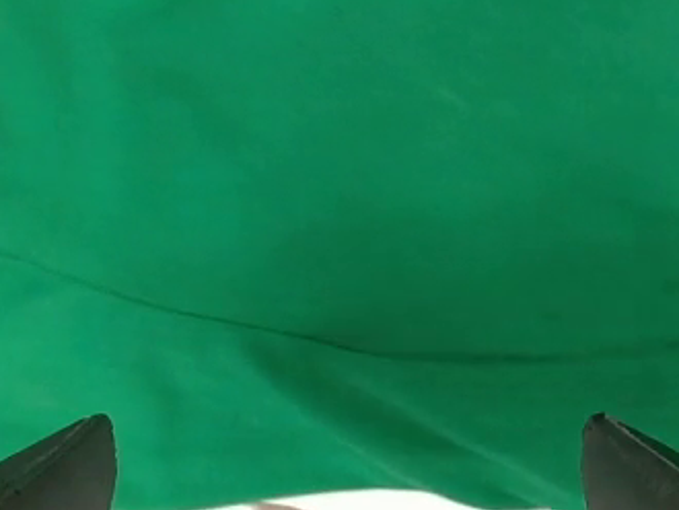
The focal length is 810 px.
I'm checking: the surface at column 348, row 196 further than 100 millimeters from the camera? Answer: yes
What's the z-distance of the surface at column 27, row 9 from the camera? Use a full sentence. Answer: From the viewpoint of this photo, the surface at column 27, row 9 is 185 millimeters away.
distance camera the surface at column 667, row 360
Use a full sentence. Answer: From the viewpoint of this photo, the surface at column 667, row 360 is 174 millimeters away.
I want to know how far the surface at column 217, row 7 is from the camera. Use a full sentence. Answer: By my estimate, the surface at column 217, row 7 is 176 millimeters from the camera.
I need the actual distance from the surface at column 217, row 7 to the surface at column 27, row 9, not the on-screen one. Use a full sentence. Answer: Taking depth into account, the surface at column 217, row 7 and the surface at column 27, row 9 are 44 millimeters apart.
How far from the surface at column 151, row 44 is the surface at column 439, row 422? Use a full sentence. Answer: The direct distance between the surface at column 439, row 422 and the surface at column 151, row 44 works out to 106 millimeters.
